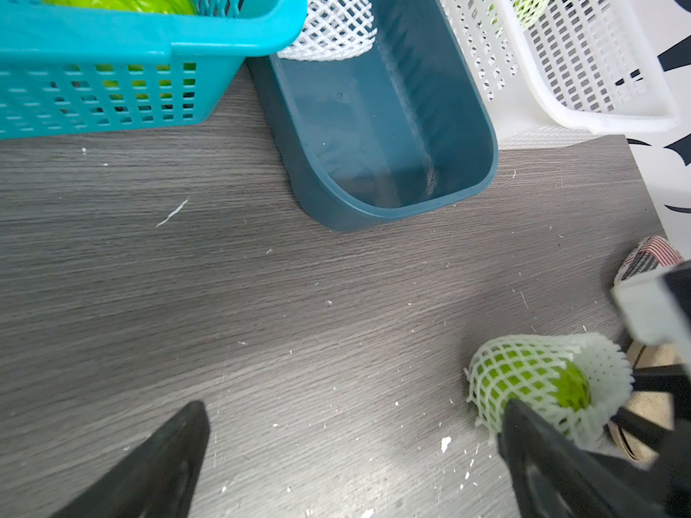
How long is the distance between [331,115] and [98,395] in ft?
0.751

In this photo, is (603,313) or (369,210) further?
(603,313)

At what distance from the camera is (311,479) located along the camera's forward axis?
0.608ft

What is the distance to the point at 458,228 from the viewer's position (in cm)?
28.4

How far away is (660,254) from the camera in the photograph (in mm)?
379

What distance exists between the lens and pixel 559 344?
20.2 cm

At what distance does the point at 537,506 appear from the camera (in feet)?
0.267

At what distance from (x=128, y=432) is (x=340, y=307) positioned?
0.133 m

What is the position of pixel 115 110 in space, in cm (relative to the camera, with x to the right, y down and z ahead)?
(-11.9, -7.2, 15.5)

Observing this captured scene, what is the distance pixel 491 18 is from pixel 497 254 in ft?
0.617

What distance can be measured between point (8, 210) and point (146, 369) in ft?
0.335

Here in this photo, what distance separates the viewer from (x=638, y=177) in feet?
1.587

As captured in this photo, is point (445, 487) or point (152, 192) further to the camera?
point (445, 487)

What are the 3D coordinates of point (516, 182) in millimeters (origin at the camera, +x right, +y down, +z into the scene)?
(196, -82, 341)

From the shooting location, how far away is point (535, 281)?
0.313 metres

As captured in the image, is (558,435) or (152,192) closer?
(558,435)

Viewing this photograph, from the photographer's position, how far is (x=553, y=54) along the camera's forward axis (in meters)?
0.380
